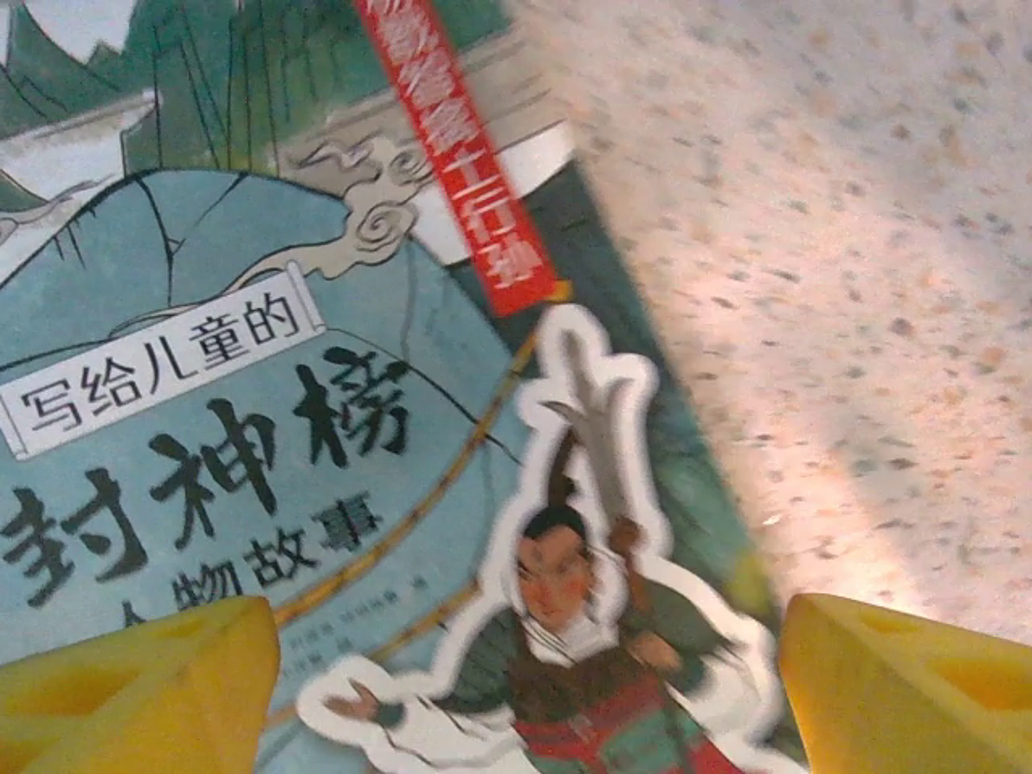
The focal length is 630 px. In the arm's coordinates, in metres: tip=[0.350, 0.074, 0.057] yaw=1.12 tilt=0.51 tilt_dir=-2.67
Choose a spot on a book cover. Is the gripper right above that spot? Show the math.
Book cover: pixel (292, 403)
Where the gripper would land: (594, 547)
Offset right in the image ≈ -0.058 m
Offset up in the image ≈ 0.028 m
Image right, in the arm's axes = (cos(yaw), sin(yaw)) = (cos(1.12), sin(1.12)) = (0.436, 0.900)
Image up, in the arm's axes = (-sin(yaw), cos(yaw)) = (-0.900, 0.436)
Move = offset right × image right + offset up × image up = -0.058 × (0.436, 0.900) + 0.028 × (-0.900, 0.436) = (-0.050, -0.040) m
Target = tip + move = (0.350, 0.074) + (-0.050, -0.040) = (0.300, 0.034) m
Length of the move = √((-0.050)² + (-0.040)²) = 0.064 m
Lined up (within 0.02 m)? 0.064 ≥ 0.02, so no
